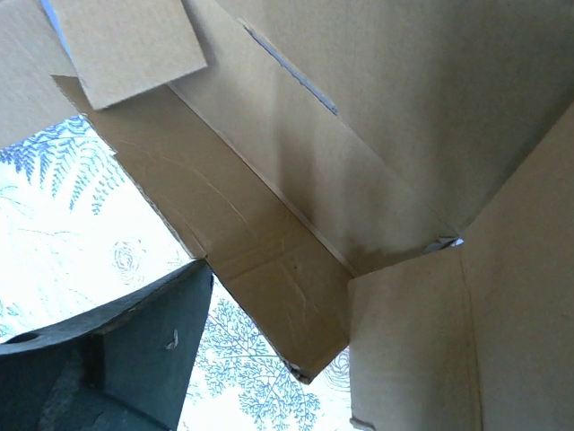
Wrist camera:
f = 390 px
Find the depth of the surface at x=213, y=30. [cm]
roughly 17.6cm
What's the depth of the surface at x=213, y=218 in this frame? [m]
roughly 0.161m
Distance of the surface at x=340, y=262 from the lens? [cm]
roughly 17.0cm
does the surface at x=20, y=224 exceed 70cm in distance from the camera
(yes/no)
no
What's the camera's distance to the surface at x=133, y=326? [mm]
roughly 93mm
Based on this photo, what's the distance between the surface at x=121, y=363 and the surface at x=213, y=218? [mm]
roughly 80mm
